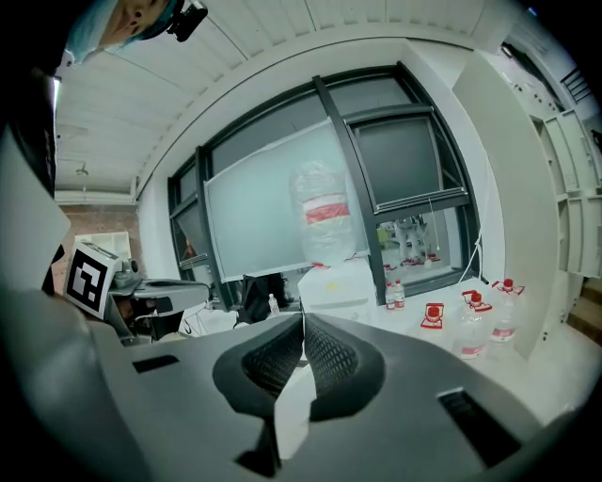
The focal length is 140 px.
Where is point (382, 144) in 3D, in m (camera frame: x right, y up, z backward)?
(0.709, 0.862, -1.039)

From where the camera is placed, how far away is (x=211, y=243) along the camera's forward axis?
1657mm

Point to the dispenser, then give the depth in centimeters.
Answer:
[339,283], 56.7 centimeters

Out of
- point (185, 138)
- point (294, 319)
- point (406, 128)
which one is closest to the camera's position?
point (294, 319)

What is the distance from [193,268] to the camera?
189.3 centimetres

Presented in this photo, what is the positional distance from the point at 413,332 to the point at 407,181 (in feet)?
3.744

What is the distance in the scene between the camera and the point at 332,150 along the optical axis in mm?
1173

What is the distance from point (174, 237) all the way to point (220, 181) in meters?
1.359

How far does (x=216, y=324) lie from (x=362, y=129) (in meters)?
2.563

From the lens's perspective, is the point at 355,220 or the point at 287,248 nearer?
the point at 355,220

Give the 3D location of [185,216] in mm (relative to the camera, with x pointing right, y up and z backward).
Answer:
(-1856, 384, -1853)

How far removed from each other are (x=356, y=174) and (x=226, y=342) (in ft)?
4.139

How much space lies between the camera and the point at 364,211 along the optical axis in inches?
42.61

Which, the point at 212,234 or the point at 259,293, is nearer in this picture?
the point at 259,293

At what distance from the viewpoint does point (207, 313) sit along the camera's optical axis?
1.652 meters

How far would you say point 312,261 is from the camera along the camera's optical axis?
68.8cm

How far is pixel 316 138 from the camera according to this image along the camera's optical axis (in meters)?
1.208

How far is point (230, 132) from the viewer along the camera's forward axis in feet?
4.981
